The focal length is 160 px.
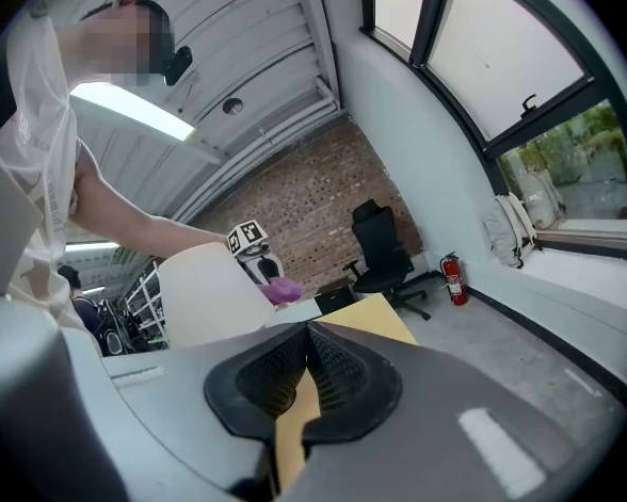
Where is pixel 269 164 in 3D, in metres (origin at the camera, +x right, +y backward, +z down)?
(-0.661, -2.181, -1.294)

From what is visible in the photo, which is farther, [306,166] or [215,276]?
[306,166]

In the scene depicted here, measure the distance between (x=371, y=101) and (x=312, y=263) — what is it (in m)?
2.024

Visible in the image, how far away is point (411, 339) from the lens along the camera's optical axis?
0.303 metres

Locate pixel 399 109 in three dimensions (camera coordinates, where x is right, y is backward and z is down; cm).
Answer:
(68.8, -92.1, -110.1)

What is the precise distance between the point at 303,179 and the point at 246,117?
1.135 m

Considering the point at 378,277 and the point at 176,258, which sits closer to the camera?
the point at 176,258

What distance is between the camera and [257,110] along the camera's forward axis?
1571 millimetres

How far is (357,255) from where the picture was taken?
2.068 metres

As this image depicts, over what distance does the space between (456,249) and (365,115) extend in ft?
5.691

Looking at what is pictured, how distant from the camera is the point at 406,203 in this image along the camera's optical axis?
1.817 meters

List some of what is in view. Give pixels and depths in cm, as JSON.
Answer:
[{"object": "cloth", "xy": [280, 290], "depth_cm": 35.2}, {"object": "shade", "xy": [209, 294], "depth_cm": 21.7}]

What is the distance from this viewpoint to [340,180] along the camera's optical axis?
1.996m

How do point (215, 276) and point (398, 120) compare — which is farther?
point (398, 120)

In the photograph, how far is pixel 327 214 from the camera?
2.088 metres

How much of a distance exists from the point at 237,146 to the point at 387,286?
8.785ft

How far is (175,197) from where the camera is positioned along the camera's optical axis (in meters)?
2.248

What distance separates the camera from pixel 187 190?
2.266 metres
